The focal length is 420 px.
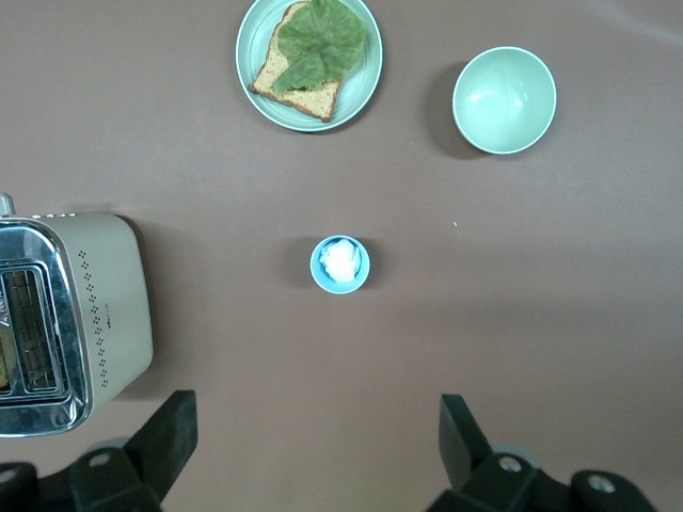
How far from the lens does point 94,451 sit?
109 mm

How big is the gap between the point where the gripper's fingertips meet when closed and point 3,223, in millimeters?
463

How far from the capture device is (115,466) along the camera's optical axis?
0.10 m

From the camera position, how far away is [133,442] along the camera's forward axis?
11.7 centimetres

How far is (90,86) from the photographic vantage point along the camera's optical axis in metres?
0.59

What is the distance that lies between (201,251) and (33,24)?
0.39m

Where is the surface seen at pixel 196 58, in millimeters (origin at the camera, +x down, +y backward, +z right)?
(-286, -579, -209)

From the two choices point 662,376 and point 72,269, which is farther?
point 662,376

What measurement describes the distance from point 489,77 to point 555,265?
28.9 centimetres

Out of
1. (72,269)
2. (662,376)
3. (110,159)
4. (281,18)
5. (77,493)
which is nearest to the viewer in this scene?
(77,493)

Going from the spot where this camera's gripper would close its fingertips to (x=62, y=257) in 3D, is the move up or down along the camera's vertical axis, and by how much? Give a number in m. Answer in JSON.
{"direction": "up", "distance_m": 0.066}

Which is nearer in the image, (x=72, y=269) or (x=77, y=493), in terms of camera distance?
(x=77, y=493)

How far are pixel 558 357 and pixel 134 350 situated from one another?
0.63 metres

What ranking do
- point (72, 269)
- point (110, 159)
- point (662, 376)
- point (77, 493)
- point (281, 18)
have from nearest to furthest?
point (77, 493) → point (72, 269) → point (281, 18) → point (110, 159) → point (662, 376)

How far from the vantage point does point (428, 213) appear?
24.01 inches

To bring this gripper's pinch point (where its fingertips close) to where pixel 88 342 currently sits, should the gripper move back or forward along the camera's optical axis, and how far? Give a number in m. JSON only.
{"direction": "forward", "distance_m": 0.308}

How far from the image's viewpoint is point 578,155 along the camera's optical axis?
596mm

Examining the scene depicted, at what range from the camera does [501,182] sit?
0.60 meters

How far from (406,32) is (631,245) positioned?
455 millimetres

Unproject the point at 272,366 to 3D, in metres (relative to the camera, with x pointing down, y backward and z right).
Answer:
(0.165, -0.644, -0.113)

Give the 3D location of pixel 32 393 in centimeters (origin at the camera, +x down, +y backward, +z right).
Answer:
(15.3, -47.3, -36.0)

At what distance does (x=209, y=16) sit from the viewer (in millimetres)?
572

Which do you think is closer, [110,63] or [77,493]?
[77,493]

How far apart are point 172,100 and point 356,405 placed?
0.53 m

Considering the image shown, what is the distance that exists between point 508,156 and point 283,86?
13.10 inches

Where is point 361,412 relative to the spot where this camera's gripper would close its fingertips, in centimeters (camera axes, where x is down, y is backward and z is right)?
(17.8, -49.0, 3.6)

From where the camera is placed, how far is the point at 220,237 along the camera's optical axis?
61.6cm
